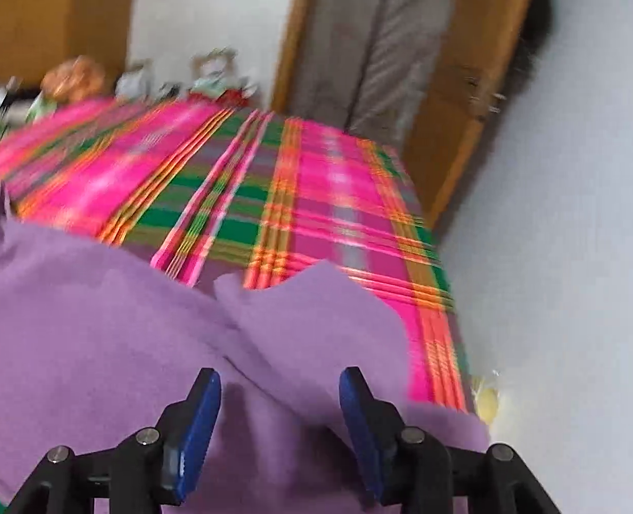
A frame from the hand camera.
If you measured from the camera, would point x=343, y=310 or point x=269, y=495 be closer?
point x=269, y=495
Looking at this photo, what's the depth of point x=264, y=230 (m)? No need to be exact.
0.29
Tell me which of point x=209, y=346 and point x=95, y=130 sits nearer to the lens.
point x=209, y=346
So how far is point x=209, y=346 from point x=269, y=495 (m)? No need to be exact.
0.09
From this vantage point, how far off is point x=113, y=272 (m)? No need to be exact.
0.19
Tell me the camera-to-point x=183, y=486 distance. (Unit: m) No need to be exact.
0.06
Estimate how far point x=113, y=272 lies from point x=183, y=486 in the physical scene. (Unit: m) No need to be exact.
0.18
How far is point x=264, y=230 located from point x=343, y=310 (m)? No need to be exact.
0.12
